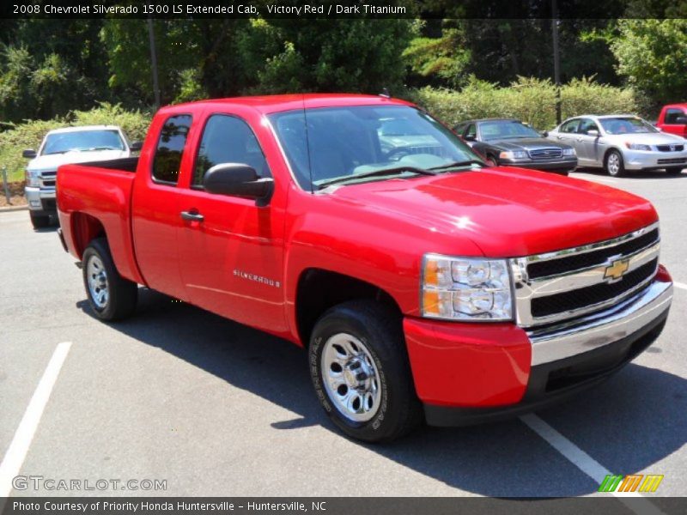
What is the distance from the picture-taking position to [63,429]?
4.69m

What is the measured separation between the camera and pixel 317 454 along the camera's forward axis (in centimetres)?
416

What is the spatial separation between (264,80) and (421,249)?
2710 cm

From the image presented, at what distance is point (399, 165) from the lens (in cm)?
494

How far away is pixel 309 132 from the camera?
494 cm

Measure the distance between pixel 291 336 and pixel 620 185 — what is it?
43.2 ft

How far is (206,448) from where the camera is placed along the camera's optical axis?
169 inches

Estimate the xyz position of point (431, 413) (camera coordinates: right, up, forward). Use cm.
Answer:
(44, -78, 384)

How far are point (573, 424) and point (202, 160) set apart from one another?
3.01 metres

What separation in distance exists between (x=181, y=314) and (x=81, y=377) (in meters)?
1.69

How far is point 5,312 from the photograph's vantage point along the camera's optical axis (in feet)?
25.1

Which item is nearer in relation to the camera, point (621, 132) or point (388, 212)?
point (388, 212)

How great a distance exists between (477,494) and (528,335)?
31.5 inches

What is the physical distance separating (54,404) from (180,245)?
1.36 metres

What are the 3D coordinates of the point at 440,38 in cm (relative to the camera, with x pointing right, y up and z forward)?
(671, 1524, 5341)

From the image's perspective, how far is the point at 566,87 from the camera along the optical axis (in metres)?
32.4

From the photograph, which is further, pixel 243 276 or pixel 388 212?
pixel 243 276

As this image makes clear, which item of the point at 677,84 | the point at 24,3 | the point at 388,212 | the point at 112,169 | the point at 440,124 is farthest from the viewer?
the point at 24,3

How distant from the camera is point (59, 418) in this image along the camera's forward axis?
486cm

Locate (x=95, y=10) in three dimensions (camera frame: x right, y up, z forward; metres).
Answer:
(-12.54, 12.49, 38.91)

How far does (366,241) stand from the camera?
397cm

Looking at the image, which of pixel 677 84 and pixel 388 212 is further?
pixel 677 84

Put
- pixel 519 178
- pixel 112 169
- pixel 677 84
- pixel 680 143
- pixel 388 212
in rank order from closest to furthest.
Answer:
pixel 388 212 → pixel 519 178 → pixel 112 169 → pixel 680 143 → pixel 677 84
